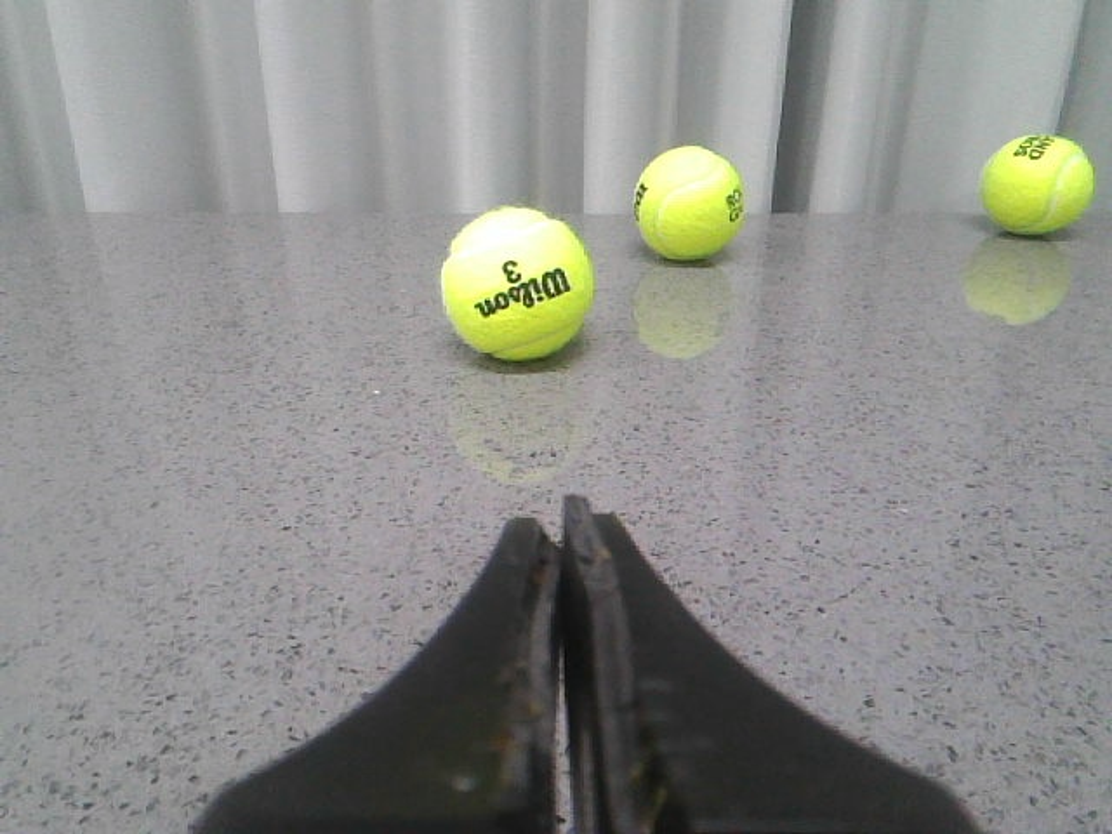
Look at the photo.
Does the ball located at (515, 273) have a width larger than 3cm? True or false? True.
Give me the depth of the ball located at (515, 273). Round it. That's 35cm.
